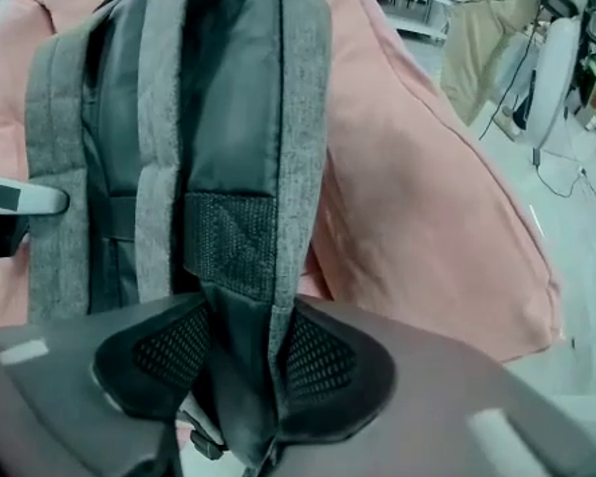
what is distance of the spot at x=289, y=140 to the camera
7.4 centimeters
what is distance of the dark shoulder strap at pixel x=231, y=252 to the camera
9.3 centimeters
what is distance of the spot at x=239, y=300 to the camera
9.7 centimeters
what is distance of the spot at x=277, y=161 to the camera
7.8 centimeters
